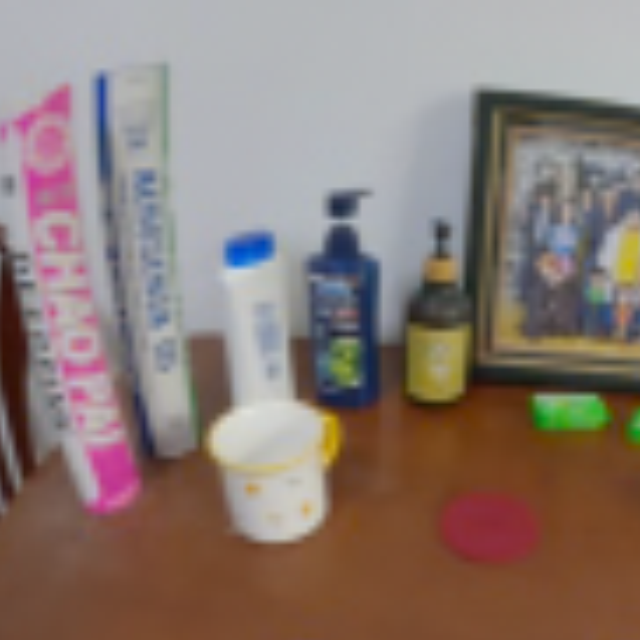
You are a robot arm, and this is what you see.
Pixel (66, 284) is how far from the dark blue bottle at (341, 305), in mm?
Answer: Roughly 280 mm
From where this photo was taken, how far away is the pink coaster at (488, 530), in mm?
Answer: Roughly 489 mm
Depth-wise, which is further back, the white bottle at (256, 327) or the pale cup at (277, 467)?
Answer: The white bottle
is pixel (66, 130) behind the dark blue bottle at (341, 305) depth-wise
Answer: Nope
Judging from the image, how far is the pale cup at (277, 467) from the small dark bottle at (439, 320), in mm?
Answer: Roughly 255 mm
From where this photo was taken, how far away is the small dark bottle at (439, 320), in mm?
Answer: Roughly 626 mm
